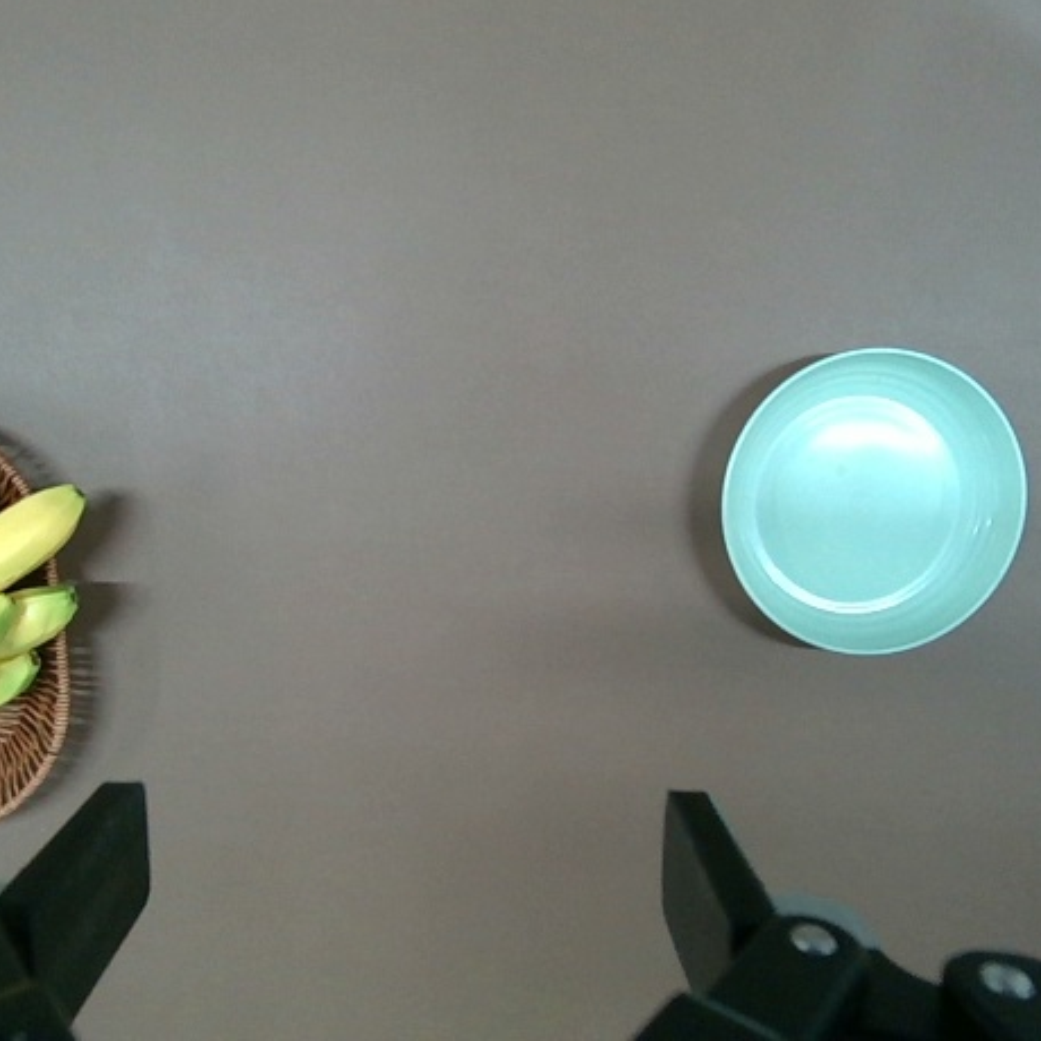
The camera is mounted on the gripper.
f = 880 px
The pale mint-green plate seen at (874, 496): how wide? around 19.6 cm
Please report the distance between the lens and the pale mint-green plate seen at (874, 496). around 58.1 cm
